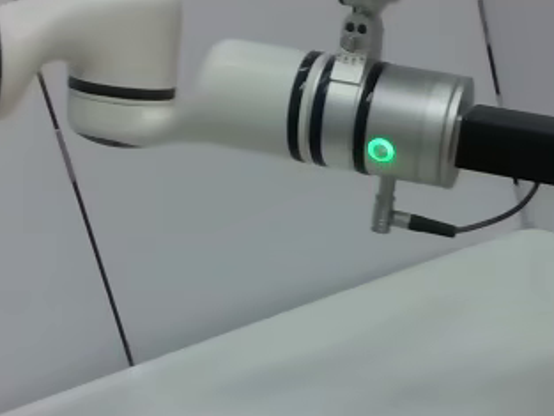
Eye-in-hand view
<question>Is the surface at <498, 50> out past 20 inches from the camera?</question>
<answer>yes</answer>
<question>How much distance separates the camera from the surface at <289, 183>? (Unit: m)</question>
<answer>Maybe 0.979 meters.</answer>
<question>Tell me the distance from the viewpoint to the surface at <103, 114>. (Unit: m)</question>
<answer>Close to 0.574 meters.</answer>
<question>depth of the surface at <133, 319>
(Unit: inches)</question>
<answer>Depth: 37.8 inches.</answer>
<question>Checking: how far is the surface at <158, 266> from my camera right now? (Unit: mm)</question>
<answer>Around 959 millimeters.</answer>
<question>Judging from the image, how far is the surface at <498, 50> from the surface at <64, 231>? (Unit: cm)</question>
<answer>Roughly 42.8 centimeters in a straight line.</answer>
